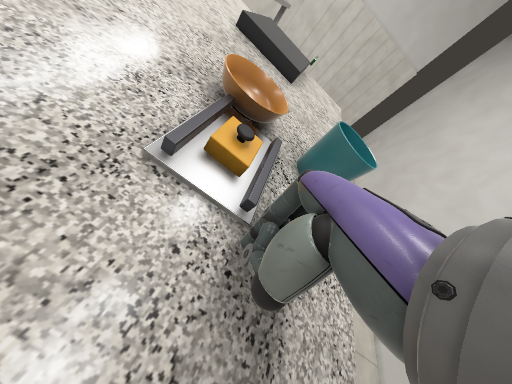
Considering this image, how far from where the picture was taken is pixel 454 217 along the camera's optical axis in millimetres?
1637

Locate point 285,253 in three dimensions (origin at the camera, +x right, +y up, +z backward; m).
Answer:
(0.013, -0.028, -0.083)

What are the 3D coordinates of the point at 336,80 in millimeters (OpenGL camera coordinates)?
(1506, 2086, -3380)

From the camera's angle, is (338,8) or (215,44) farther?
(338,8)

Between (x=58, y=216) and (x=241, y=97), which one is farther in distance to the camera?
(x=241, y=97)

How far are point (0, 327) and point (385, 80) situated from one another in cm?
437.7

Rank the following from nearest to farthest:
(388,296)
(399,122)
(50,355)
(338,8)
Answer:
(388,296) → (50,355) → (338,8) → (399,122)

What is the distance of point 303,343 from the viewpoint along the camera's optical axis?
0.532 feet

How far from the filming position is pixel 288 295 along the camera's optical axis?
0.087 m

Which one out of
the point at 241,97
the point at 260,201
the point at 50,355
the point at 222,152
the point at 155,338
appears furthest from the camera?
the point at 241,97

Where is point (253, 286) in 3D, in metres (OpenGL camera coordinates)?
(-0.001, -0.052, -0.099)

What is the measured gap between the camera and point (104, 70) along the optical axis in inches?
7.05

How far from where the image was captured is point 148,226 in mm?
135

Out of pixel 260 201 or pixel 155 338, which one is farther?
pixel 260 201

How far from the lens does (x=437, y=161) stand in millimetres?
2147

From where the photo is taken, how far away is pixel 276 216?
5.69 inches

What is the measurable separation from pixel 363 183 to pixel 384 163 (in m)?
0.431

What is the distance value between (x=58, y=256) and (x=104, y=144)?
0.087 m

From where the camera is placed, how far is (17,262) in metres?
0.092

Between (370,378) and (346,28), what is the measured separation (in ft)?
14.267

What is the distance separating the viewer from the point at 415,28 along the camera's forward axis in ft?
8.976

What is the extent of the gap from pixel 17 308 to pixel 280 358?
0.540 ft

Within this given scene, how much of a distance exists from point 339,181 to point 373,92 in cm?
425.6
